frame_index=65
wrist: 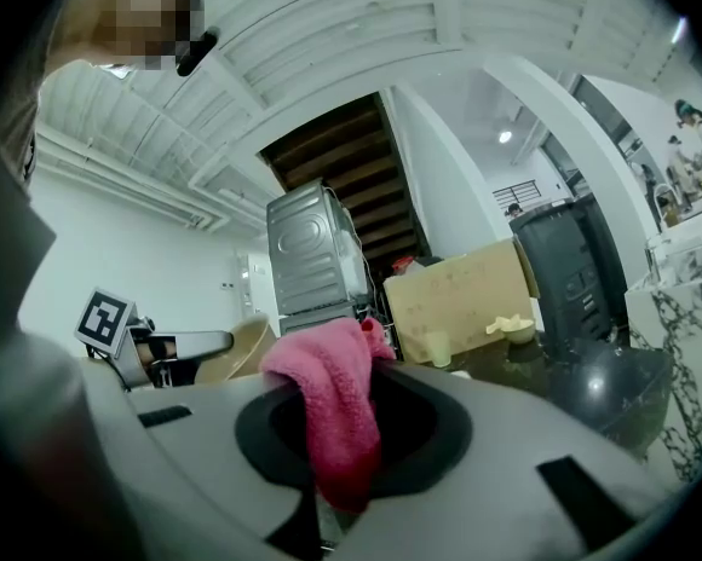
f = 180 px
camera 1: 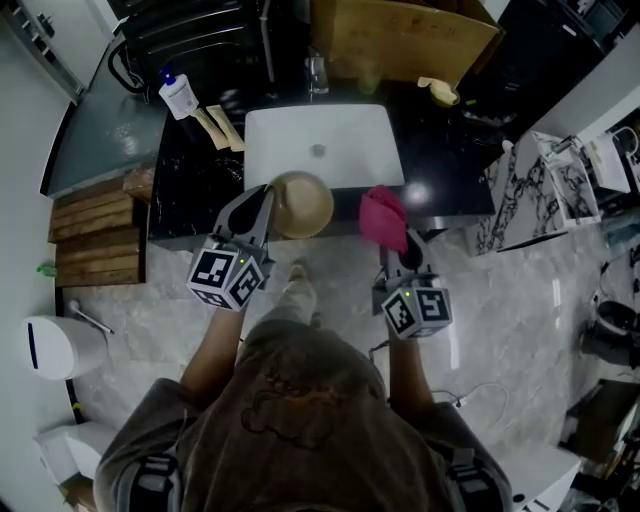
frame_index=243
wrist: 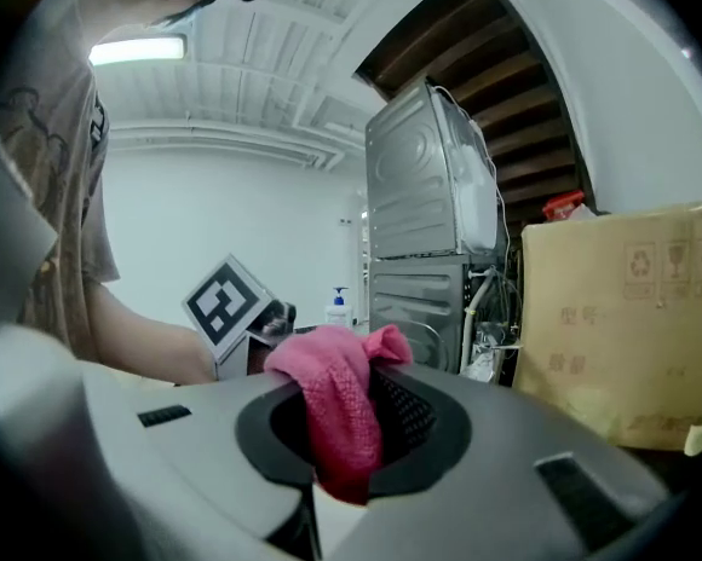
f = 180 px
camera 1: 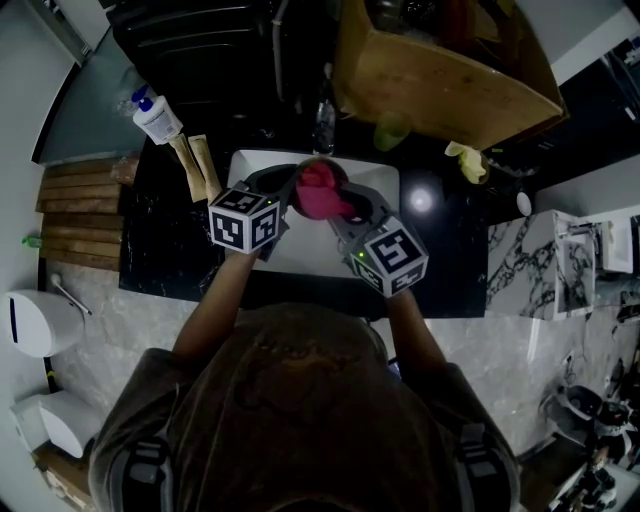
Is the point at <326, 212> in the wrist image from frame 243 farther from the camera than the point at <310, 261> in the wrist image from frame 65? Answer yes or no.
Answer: yes
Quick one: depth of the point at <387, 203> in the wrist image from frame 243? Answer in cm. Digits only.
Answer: 79
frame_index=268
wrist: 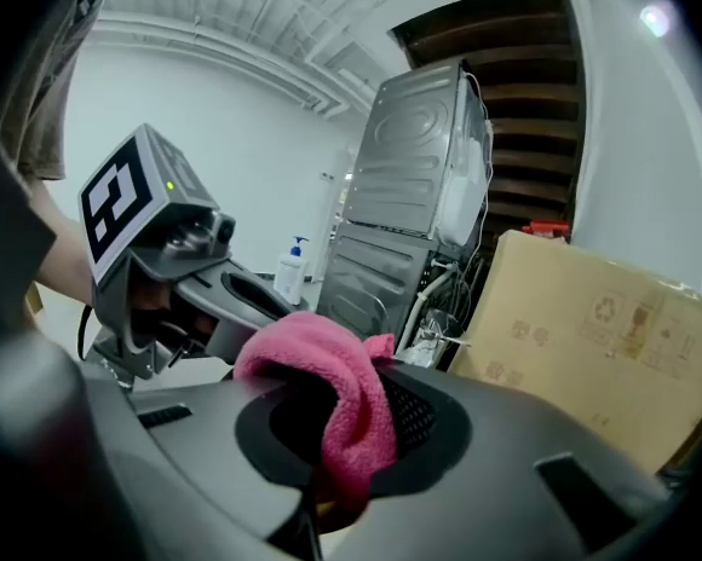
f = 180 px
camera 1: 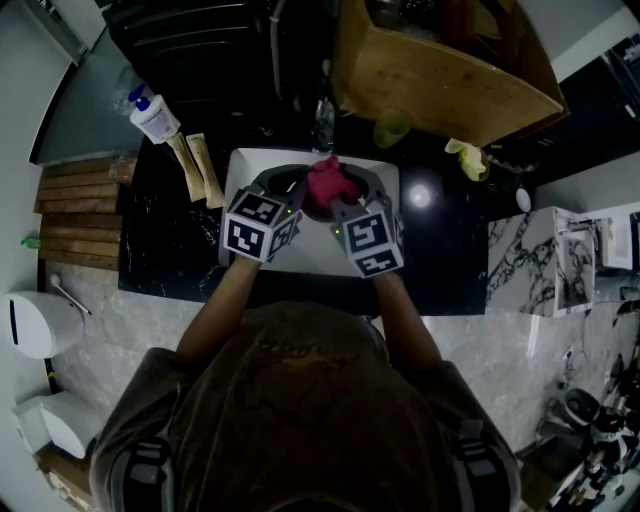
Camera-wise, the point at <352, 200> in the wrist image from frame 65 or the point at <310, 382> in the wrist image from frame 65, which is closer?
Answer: point at <310, 382> in the wrist image from frame 65
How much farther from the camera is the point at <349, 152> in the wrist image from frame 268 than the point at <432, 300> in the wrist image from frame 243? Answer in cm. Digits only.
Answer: 159
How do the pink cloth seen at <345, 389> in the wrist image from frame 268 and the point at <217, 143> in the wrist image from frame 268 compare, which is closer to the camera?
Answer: pink cloth seen at <345, 389> in the wrist image from frame 268
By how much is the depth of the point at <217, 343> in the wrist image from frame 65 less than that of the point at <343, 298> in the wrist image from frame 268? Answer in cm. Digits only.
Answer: 64
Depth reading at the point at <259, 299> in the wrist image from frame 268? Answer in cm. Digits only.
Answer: 15
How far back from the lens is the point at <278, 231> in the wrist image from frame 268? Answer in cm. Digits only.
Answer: 208
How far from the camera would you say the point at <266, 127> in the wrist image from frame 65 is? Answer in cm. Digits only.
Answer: 113
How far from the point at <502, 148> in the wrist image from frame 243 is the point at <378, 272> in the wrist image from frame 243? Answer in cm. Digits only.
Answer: 152
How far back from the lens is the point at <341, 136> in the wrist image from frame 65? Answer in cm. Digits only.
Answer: 144
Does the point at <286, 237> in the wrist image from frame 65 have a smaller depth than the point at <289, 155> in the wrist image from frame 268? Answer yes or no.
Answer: yes
